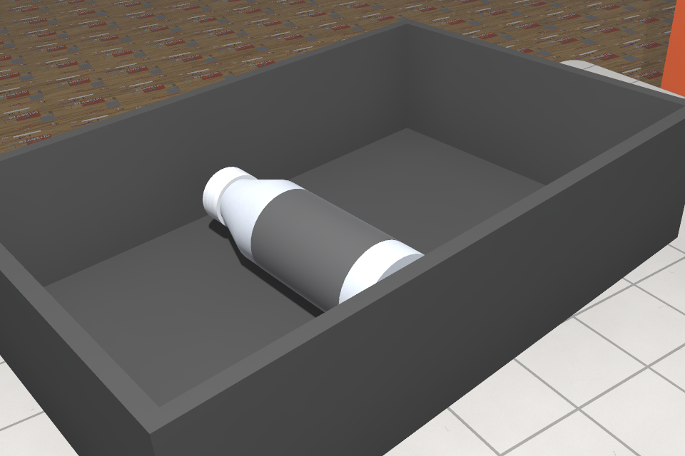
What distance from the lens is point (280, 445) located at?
25.2 cm

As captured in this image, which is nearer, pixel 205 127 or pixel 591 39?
pixel 205 127

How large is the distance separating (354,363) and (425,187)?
0.217 meters

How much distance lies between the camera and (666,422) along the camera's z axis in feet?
1.004

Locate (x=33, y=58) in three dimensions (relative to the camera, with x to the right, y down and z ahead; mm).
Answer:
(-1113, -611, 2835)

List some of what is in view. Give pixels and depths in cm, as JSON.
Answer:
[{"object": "bottle", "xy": [303, 237], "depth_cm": 35.0}]

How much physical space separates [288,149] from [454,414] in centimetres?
21.1

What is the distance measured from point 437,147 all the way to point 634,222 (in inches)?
6.46

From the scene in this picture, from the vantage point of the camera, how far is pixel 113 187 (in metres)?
0.399

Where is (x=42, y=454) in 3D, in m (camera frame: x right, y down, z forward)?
(-0.116, 0.088, 0.305)

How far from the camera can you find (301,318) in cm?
36.5

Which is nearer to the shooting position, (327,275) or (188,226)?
(327,275)

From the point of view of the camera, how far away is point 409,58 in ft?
1.658

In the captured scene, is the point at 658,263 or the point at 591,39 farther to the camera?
the point at 591,39

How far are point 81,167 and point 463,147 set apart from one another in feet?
0.774

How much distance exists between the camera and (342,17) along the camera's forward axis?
3.095 metres

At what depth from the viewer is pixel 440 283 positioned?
0.279 metres

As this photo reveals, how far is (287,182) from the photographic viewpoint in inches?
15.23
